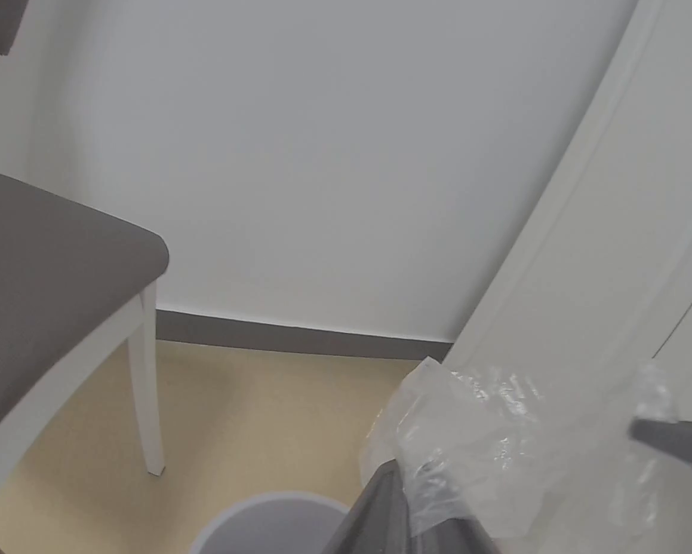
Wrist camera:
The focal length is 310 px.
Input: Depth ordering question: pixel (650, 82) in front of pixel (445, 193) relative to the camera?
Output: yep
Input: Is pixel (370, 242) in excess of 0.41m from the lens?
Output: yep
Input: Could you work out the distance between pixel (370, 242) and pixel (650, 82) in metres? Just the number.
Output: 0.745
